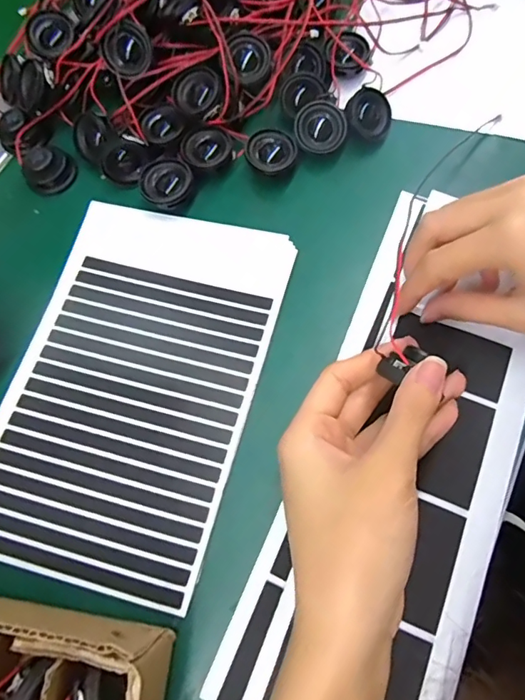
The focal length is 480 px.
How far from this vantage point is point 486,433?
23.3 centimetres

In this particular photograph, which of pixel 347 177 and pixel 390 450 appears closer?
pixel 390 450

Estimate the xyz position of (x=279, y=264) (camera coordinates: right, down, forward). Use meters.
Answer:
(0.011, -0.049, 0.270)

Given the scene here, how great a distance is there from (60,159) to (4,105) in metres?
0.070

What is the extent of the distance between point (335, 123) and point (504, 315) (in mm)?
152

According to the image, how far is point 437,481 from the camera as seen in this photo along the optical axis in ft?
0.759

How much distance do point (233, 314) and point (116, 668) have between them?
0.510 feet

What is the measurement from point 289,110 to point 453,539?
0.837 feet

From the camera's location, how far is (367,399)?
225 mm

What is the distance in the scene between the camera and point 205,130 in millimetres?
288

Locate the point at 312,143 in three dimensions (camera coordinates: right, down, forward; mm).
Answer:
(31, -125, 281)

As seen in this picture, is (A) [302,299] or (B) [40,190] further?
(B) [40,190]

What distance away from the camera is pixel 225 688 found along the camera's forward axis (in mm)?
224

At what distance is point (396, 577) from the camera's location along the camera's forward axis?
0.542 feet

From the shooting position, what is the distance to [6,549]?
0.249 metres

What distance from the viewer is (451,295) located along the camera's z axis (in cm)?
23.0

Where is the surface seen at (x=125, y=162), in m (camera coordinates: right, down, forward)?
(-0.080, -0.114, 0.293)

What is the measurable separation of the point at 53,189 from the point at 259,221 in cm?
13.4

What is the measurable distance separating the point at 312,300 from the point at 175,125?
5.55 inches

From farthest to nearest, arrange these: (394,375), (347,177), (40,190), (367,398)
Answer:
(40,190) > (347,177) > (367,398) > (394,375)

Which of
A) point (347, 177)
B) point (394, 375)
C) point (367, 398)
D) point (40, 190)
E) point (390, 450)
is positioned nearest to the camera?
point (390, 450)

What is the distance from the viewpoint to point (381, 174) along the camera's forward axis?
11.09 inches

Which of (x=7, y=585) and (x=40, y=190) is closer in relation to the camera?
(x=7, y=585)
